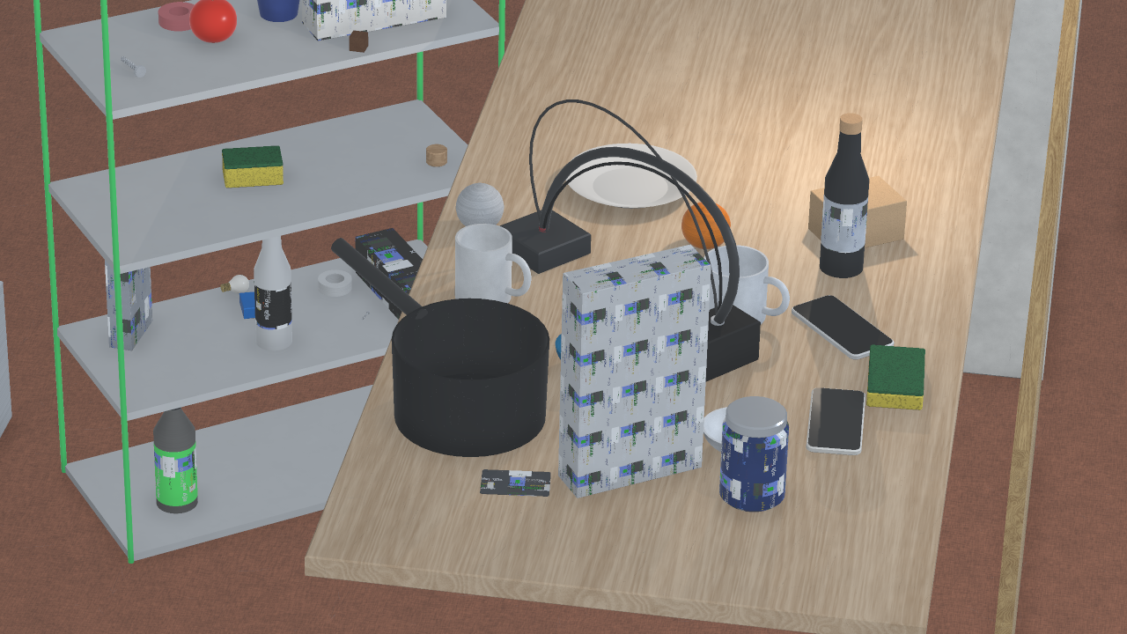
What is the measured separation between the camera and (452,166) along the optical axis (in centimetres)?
609.8

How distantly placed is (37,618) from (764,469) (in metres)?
1.792

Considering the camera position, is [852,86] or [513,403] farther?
[852,86]

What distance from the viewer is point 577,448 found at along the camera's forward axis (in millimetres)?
4578

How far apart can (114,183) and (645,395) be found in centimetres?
142.0

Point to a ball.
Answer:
(479, 204)

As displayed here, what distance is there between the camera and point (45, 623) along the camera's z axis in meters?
5.941

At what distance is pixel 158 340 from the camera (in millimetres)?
6137

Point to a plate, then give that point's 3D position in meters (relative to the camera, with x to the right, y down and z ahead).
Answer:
(629,180), at (0.095, -0.195, 5.301)

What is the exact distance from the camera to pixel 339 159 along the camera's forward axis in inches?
240.60

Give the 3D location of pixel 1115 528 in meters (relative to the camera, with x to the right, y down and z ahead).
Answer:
(0.922, 0.354, 6.231)

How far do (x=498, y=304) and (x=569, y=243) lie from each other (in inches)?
12.75

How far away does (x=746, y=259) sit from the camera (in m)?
4.997

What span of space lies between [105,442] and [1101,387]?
1757mm

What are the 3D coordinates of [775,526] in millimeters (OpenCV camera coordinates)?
(260, 256, 4570)

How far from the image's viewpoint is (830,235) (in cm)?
505.9

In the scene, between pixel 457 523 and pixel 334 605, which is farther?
pixel 334 605

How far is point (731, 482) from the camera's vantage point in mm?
4579
